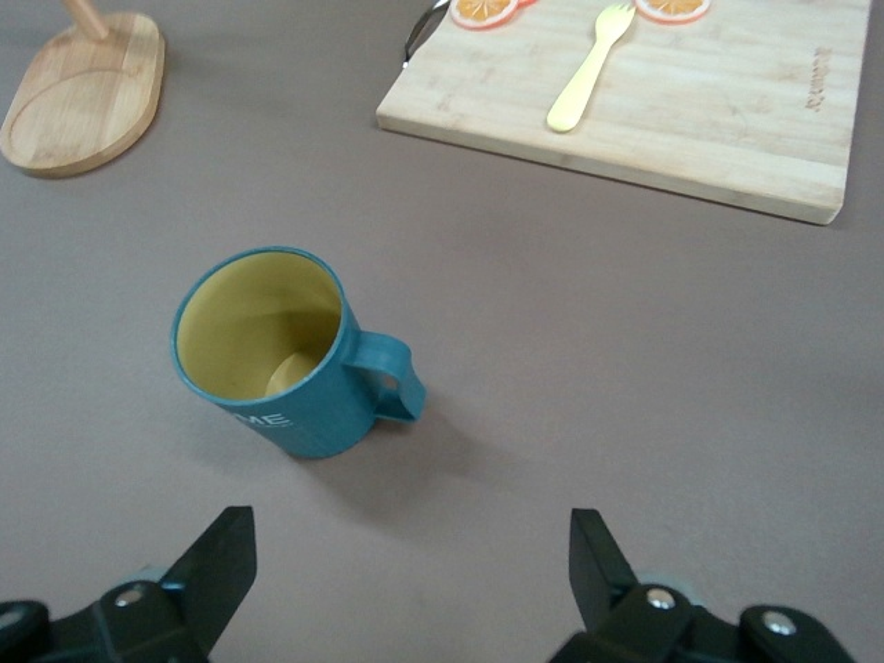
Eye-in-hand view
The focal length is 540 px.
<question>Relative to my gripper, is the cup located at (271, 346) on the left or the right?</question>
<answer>Left</answer>
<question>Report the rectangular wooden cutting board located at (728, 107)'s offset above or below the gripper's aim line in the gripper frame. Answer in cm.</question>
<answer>20.7 centimeters up</answer>
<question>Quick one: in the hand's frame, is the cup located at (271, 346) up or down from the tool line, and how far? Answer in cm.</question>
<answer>4.4 centimeters up</answer>
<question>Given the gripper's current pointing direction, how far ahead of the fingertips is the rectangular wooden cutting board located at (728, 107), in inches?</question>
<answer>About 9.2 inches</answer>
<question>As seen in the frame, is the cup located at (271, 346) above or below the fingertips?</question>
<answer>Above</answer>
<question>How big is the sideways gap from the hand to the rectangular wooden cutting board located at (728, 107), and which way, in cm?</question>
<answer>21.1 centimeters to the right</answer>
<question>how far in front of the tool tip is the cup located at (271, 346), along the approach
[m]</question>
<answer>About 0.152 meters</answer>
